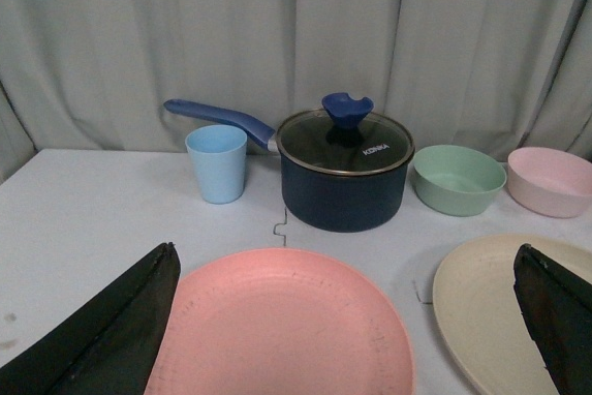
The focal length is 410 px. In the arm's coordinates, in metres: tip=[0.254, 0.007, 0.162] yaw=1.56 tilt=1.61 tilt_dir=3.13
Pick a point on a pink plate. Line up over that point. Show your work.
Pink plate: at (285, 330)
Going straight down, the gripper lands: below the image
Offset right in the image ≈ -0.013 m
Offset up in the image ≈ 0.185 m
Image right, in the arm's axes = (cos(yaw), sin(yaw)) = (cos(1.56), sin(1.56)) = (0.011, 1.000)
Image up, in the arm's axes = (-sin(yaw), cos(yaw)) = (-1.000, 0.011)
Move = offset right × image right + offset up × image up = -0.013 × (0.011, 1.000) + 0.185 × (-1.000, 0.011) = (-0.185, -0.011) m
Goal = tip + move = (0.254, 0.007) + (-0.185, -0.011) = (0.069, -0.004) m
Distance to move = √((-0.185)² + (-0.011)²) = 0.185 m
Lined up already (within 0.02 m)? 0.185 ≥ 0.02, so no
